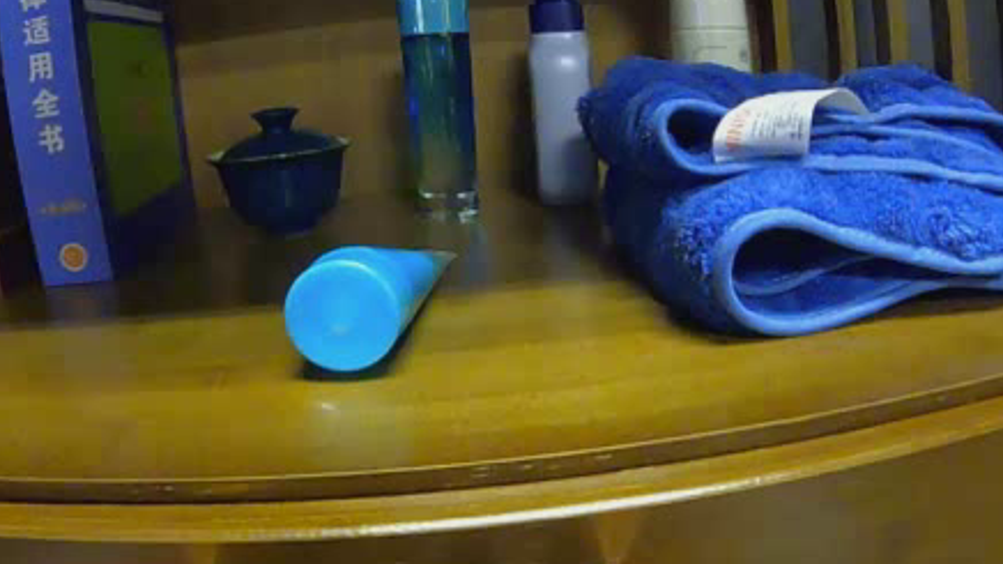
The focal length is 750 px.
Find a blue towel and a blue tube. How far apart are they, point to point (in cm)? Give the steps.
Blue towel: at (932, 132), depth: about 20.1 cm
Blue tube: at (360, 288), depth: about 19.0 cm
Gap in the image plane: about 19.5 cm
Depth gap = 20.1 - 19.0 = 1.1 cm
Straight-line distance = sqrt(gap in the image plane^2 + depth gap^2) = sqrt(19.5^2 + 1.1^2) = 19.5 cm
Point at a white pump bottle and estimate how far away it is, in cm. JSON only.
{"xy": [707, 5], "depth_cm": 37.6}
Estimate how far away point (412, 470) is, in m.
0.144
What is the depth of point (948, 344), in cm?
16.3
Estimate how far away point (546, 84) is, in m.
0.384
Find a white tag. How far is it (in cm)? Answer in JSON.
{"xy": [769, 127], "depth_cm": 19.7}
